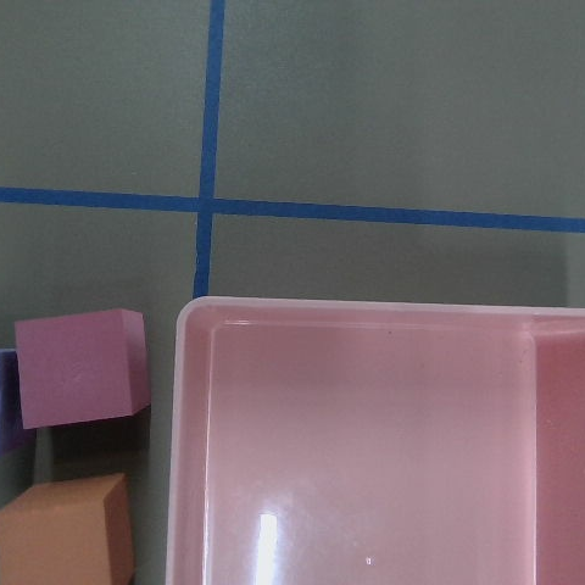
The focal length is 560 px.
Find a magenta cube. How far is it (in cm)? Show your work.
Location: (81, 362)
Edges: (20, 375), (147, 359)
Span in the image = sqrt((147 - 20)**2 + (375 - 359)**2) = 128 px
Actual span ~ 7.4 cm
Depth = focal length * actual span / span in the image = 560 * 7.4 / 128 = 32.4 cm
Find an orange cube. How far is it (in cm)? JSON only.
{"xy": [65, 530], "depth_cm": 30.5}
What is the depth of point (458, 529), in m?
0.371
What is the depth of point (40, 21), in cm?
38.1
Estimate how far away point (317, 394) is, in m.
0.373
